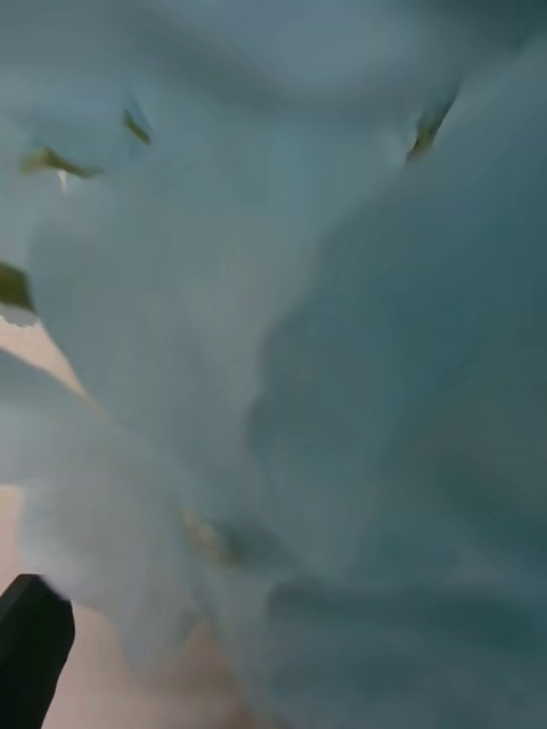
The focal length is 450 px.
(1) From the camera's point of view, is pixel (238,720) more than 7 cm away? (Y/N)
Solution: Y
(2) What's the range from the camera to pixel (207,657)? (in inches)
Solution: 6.0 in
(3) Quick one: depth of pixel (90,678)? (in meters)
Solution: 0.155 m
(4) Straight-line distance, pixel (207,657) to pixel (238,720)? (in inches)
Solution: 1.3 in
